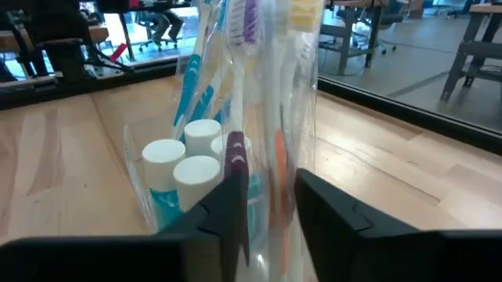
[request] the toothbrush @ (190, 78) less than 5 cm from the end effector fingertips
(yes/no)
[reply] no
